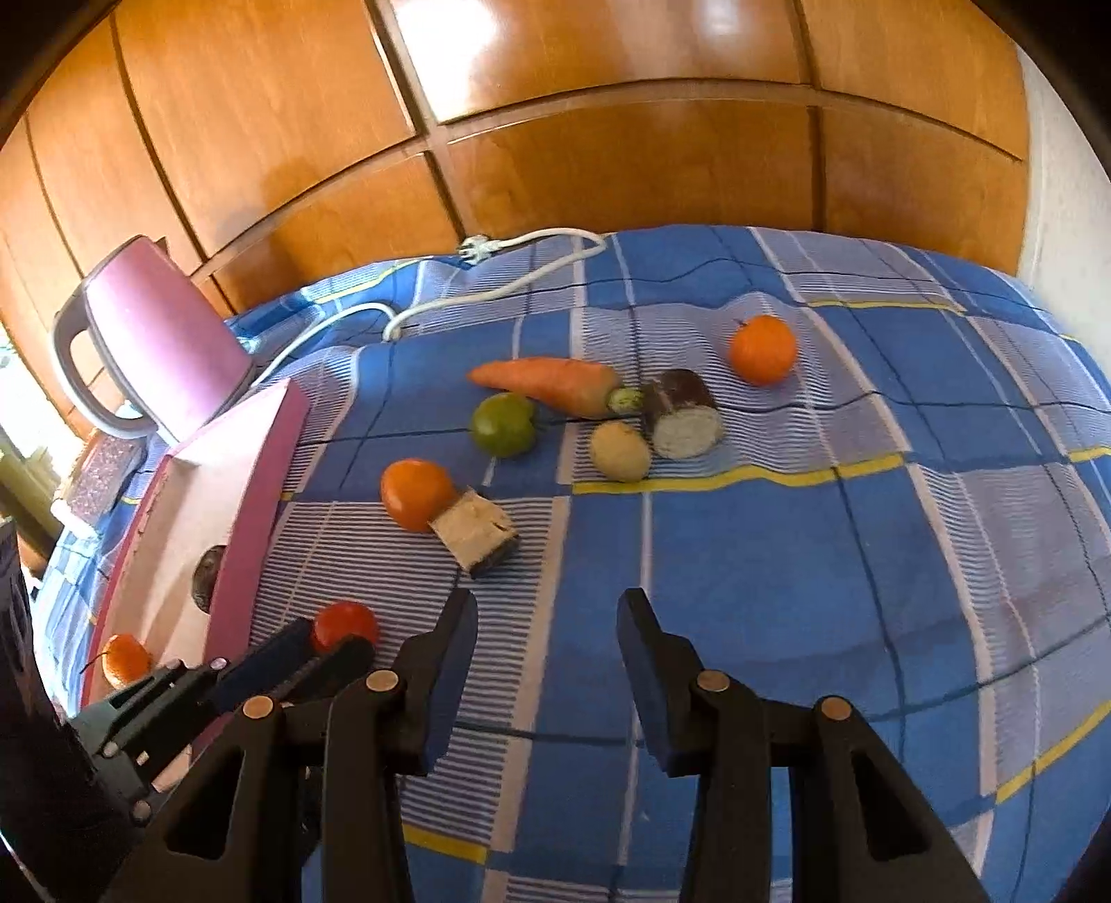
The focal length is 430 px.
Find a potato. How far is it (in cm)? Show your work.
Location: (619, 449)
Opposite edges: (590, 451), (650, 451)
Size in the image = 650 − 590 = 60 px
True size ≈ 2.7 cm
Distance from the camera = focal length × true size ÷ size in the image = 430 × 2.7 ÷ 60 = 19.4 cm
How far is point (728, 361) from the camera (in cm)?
22.3
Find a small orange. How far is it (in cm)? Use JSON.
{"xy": [762, 349], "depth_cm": 19.1}
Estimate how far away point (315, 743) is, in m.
0.06
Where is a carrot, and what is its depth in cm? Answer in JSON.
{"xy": [588, 390], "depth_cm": 20.8}
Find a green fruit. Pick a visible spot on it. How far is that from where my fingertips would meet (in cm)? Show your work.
Where the fingertips would meet: pixel (549, 602), depth ≈ 12.9 cm
Green fruit: pixel (503, 431), depth ≈ 20.6 cm
Forward = object depth − fingertip depth = 20.6 − 12.9 = 7.7 cm
Right of the fingertips ≈ -2.2 cm
Down from the fingertips ≈ -6.3 cm
Straight-line distance = √(forward² + right² + down²) = √(7.7² + (-2.2)² + (-6.3)²) = 10.2 cm
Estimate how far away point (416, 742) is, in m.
0.06
